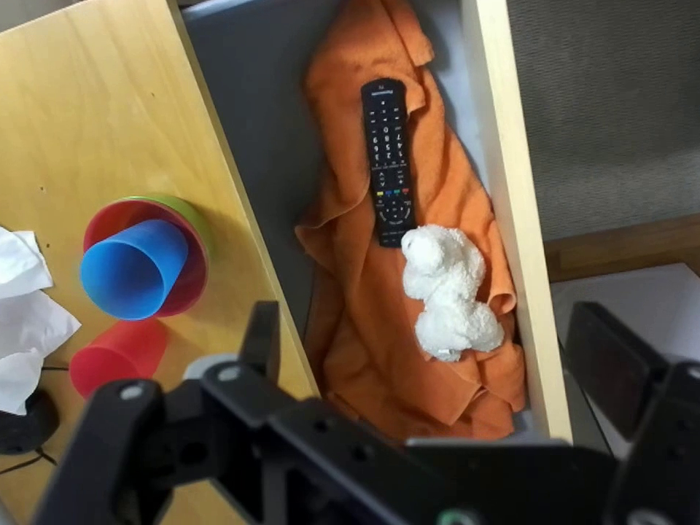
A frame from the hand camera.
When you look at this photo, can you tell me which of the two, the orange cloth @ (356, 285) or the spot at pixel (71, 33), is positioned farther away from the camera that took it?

The orange cloth @ (356, 285)

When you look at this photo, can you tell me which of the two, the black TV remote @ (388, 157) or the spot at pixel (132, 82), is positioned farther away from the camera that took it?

The black TV remote @ (388, 157)

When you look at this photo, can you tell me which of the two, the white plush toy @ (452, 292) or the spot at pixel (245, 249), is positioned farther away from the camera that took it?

The white plush toy @ (452, 292)

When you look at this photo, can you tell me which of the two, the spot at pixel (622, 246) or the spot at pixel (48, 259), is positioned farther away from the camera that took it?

The spot at pixel (622, 246)

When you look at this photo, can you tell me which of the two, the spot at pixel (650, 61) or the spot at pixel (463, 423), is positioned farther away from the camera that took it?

The spot at pixel (650, 61)

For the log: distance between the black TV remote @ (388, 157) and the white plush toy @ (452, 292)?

Approx. 18.2 centimeters

